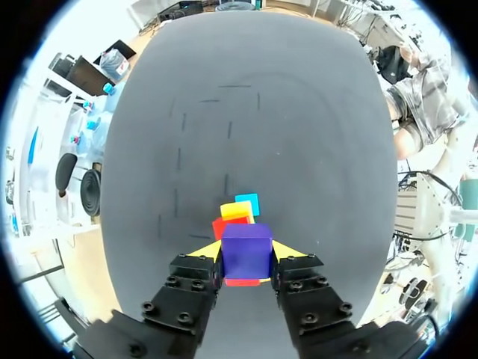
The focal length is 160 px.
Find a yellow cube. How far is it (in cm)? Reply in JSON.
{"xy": [237, 209], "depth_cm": 15.5}
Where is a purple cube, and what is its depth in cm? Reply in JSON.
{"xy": [246, 244], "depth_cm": 9.5}
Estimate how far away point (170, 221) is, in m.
0.24
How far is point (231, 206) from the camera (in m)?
0.16
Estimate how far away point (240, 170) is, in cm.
24.3
